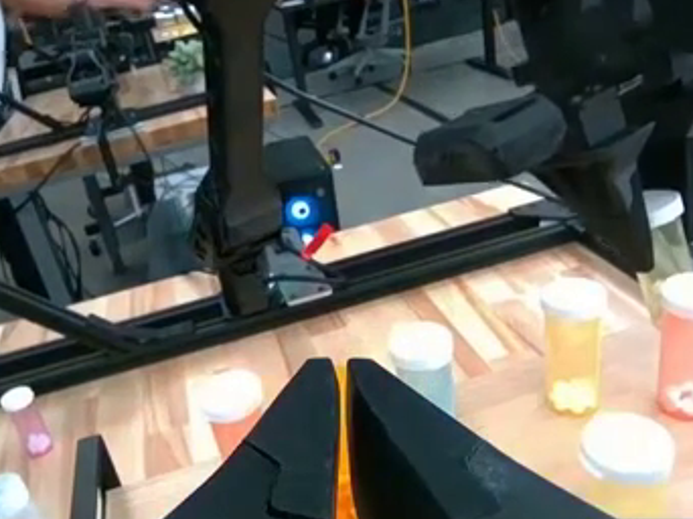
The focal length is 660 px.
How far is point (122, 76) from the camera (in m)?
1.833
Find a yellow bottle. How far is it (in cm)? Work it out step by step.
Position in the image: (574, 297)
Edge pixels: (546, 346), (600, 346)
Apparent span = 600 - 546 = 54 px
True span ≈ 2.2 cm
Depth = focal length × true span / apparent span = 660 × 2.2 / 54 = 26.9 cm
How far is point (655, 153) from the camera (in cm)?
29.3
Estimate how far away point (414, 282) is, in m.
0.713
